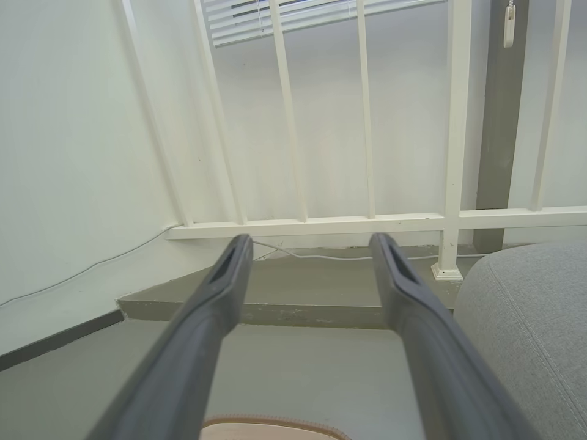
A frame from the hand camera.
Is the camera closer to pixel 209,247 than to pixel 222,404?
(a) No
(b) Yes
(a) No
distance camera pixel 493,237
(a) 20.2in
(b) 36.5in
(b) 36.5in
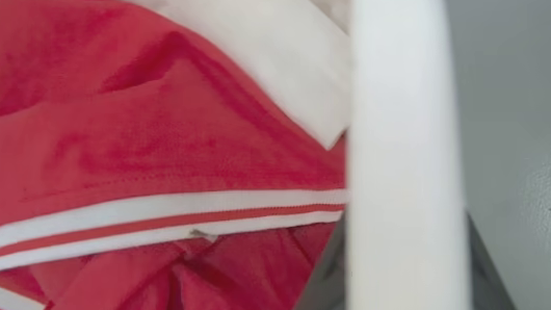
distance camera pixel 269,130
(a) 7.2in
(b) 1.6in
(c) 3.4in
(a) 7.2in
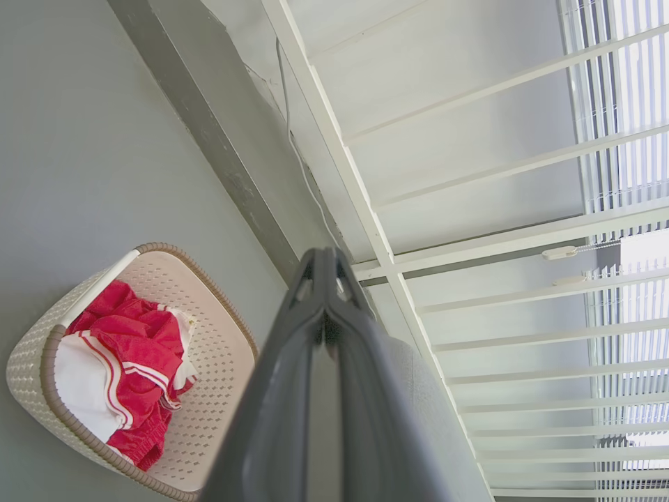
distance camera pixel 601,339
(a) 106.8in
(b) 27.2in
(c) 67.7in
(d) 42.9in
(d) 42.9in
